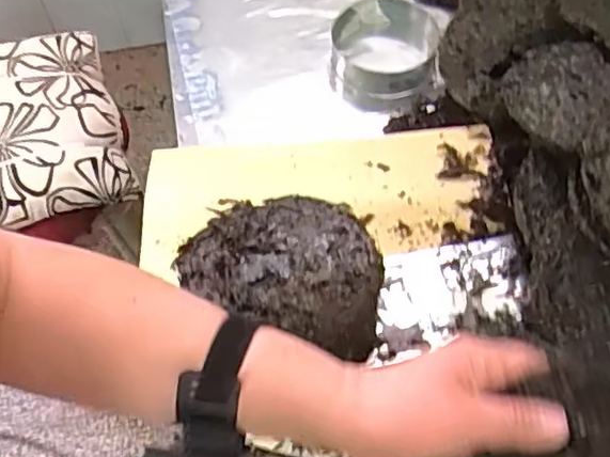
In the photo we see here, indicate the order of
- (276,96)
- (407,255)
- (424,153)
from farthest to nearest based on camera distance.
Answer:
(276,96) > (424,153) > (407,255)

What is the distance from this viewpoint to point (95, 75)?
1.240 meters

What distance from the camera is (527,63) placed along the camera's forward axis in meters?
0.818

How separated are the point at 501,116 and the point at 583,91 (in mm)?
142

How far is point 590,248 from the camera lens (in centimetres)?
71.4

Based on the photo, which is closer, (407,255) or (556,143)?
(556,143)

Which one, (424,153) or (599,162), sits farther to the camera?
(424,153)

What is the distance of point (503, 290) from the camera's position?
783 millimetres

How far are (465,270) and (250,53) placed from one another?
0.500m

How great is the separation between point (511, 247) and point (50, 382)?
23.29 inches

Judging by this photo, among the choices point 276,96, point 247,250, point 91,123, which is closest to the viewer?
point 247,250

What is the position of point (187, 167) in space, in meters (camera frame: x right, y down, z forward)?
(-0.167, -0.087, 0.941)

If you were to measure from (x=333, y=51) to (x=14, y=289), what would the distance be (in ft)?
2.586

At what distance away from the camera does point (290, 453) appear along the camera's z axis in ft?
2.260

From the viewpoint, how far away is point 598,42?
0.812m

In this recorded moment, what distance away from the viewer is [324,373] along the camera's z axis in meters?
0.380

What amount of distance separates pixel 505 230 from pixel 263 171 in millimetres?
331

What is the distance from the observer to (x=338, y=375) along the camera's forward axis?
1.252 ft

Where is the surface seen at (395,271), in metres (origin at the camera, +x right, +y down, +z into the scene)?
(0.111, 0.053, 0.805)

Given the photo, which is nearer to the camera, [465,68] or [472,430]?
[472,430]

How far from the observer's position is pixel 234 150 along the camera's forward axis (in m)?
0.920

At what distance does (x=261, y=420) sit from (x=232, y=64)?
2.482 feet

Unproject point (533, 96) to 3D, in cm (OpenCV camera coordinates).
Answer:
(26.8, -15.5, 77.4)
